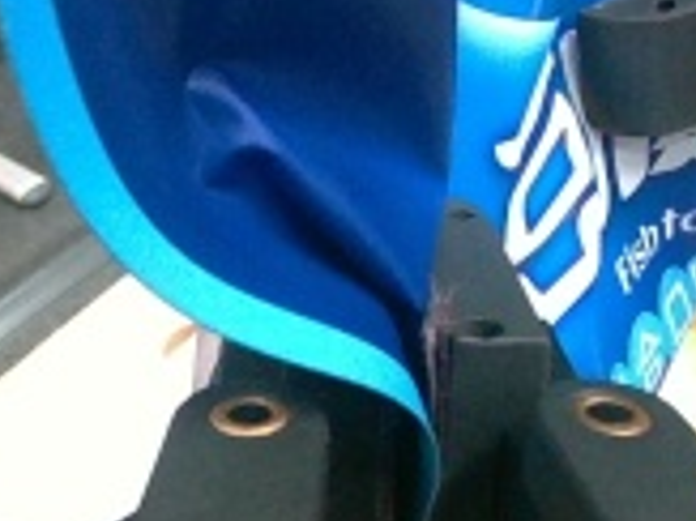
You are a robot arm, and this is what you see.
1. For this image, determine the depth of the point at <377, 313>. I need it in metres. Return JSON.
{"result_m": 0.080}
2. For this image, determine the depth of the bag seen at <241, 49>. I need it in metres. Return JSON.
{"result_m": 0.069}
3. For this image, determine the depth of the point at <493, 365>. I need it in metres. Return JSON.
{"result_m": 0.079}
